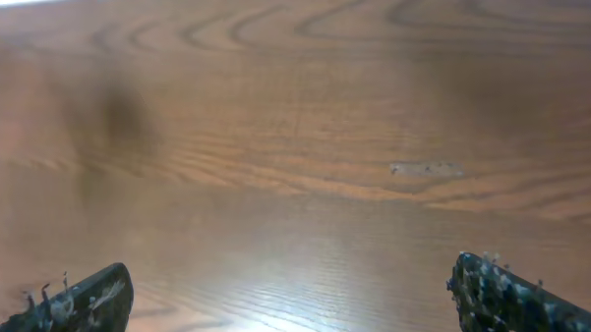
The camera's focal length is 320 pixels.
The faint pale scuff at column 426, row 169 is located 346mm from the end effector's fingertips.
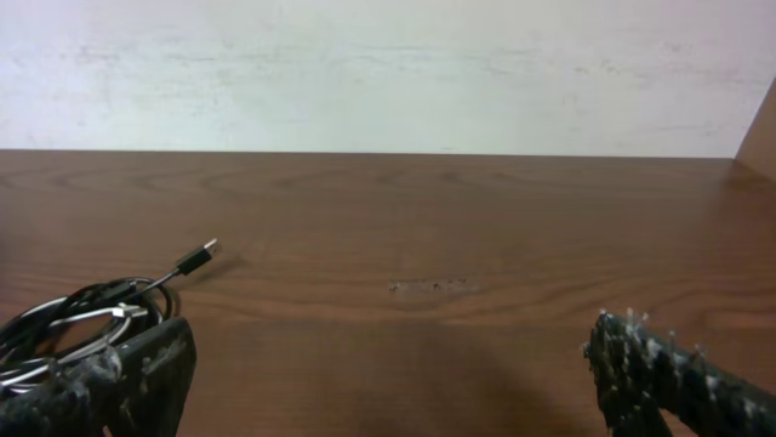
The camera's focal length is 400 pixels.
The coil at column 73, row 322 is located 329mm from the end effector's fingertips.
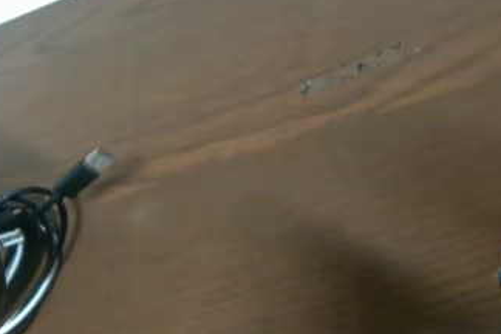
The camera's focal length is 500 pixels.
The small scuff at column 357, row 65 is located 246mm from the end effector's fingertips.
